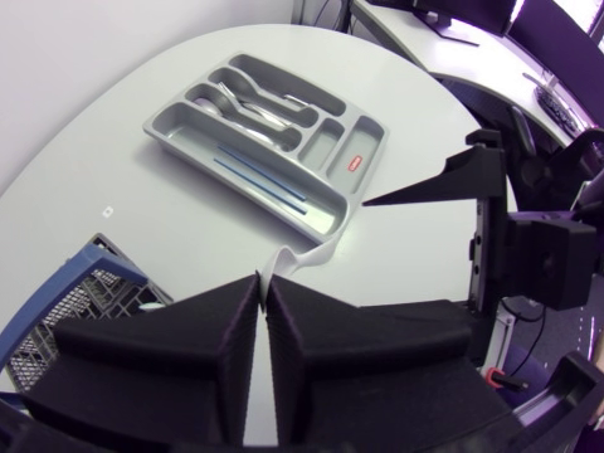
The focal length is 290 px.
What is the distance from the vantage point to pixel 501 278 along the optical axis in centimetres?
15.0

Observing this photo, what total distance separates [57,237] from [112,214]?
113 mm

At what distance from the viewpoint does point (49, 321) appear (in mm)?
198

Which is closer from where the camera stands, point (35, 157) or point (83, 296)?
point (83, 296)

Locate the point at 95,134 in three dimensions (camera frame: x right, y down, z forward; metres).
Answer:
(-0.402, -0.178, 0.430)

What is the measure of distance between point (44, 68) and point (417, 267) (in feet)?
2.52

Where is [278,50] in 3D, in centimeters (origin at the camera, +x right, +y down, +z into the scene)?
(-4.7, -44.4, 62.6)

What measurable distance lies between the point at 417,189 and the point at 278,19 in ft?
3.97

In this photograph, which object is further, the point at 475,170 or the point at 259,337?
the point at 259,337

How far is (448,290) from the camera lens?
1.425ft

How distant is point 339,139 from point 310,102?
0.11m

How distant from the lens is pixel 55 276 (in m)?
0.14

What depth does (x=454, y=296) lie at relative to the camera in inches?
17.01

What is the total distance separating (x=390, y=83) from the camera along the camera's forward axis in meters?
0.65

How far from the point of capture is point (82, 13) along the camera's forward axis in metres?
0.30

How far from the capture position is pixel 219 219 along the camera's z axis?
411 millimetres

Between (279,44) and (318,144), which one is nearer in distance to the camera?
(318,144)
